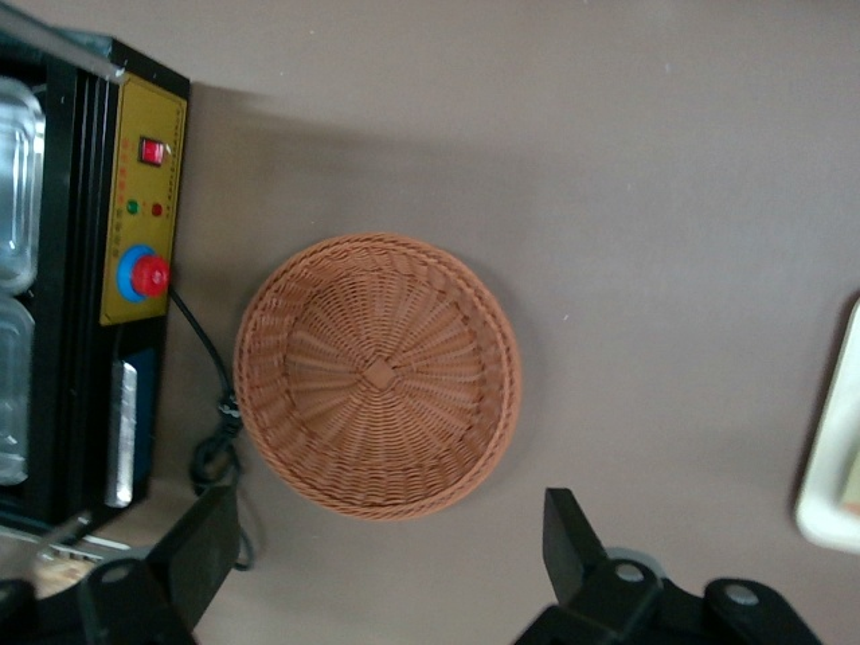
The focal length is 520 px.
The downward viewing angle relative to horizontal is 79°.
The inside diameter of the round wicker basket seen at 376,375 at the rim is 10.7 in.
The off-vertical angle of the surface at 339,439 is 88°.
